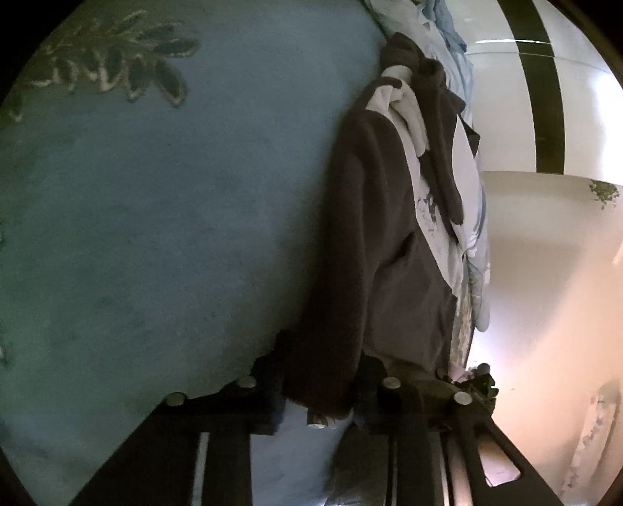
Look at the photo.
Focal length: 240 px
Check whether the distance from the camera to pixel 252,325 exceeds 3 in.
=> Yes.
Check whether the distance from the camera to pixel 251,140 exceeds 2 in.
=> Yes.
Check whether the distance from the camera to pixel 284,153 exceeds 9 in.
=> No.
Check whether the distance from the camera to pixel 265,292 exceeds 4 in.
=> Yes.
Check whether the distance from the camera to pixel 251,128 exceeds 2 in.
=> Yes.
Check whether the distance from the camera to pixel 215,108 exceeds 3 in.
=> Yes.
